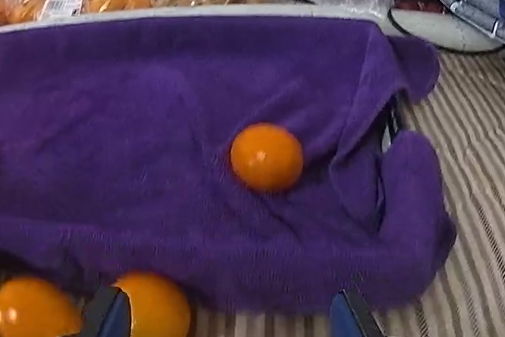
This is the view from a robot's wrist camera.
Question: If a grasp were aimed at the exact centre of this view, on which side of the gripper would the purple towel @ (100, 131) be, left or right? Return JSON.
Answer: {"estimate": "left"}

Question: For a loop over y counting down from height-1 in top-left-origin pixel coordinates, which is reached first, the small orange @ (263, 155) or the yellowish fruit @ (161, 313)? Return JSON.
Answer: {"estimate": "the yellowish fruit"}

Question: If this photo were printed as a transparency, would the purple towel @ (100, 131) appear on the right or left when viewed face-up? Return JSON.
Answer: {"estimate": "left"}

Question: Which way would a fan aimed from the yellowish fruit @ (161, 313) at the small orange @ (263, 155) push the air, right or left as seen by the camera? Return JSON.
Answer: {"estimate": "right"}

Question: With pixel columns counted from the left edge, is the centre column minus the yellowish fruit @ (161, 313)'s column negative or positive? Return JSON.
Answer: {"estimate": "positive"}

